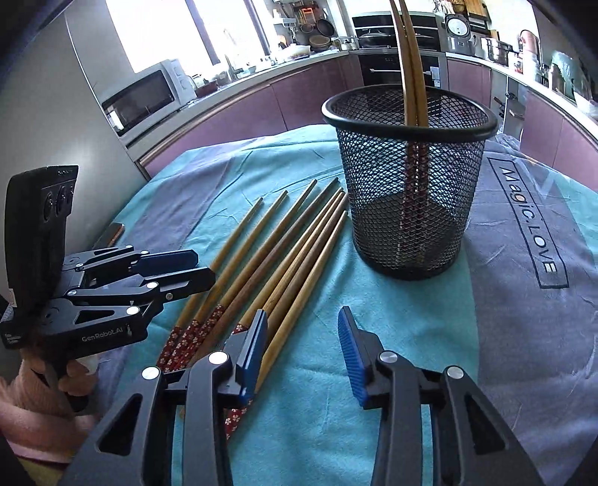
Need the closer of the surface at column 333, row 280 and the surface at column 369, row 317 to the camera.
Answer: the surface at column 369, row 317
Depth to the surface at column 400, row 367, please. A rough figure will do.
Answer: 7 cm
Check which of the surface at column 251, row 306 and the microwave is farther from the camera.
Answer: the microwave
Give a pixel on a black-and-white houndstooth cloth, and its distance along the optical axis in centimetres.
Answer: can't see any black-and-white houndstooth cloth
